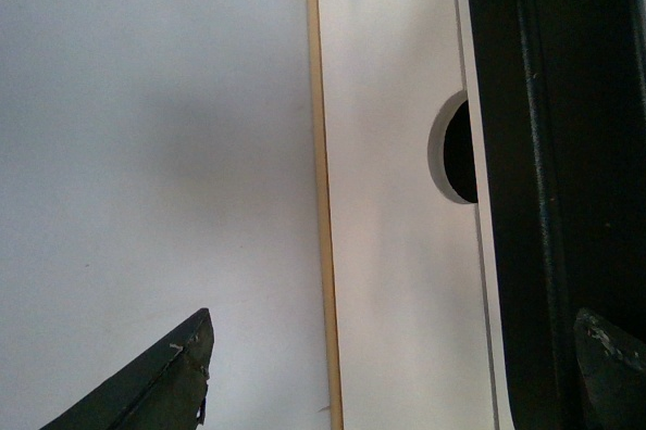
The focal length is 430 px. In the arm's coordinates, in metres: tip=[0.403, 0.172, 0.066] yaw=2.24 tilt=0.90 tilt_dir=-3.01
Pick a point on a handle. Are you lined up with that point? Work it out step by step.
Handle: pixel (567, 178)
Going straight down, the gripper lands at: (217, 318)
Offset right in the image ≈ 0.020 m
Offset up in the image ≈ 0.030 m
Image right, in the arm's axes = (cos(yaw), sin(yaw)) = (cos(2.24), sin(2.24)) = (-0.620, 0.784)
Image up, in the arm's axes = (-sin(yaw), cos(yaw)) = (-0.784, -0.620)
Move = offset right * image right + offset up * image up = 0.020 * (-0.620, 0.784) + 0.030 * (-0.784, -0.620) = (-0.036, -0.003) m
Goal = tip + move = (0.403, 0.172) + (-0.036, -0.003) = (0.367, 0.169) m
Length of the move = sqrt((-0.036)^2 + (-0.003)^2) = 0.036 m
Lined up (within 0.02 m)? 0.036 >= 0.02, so no
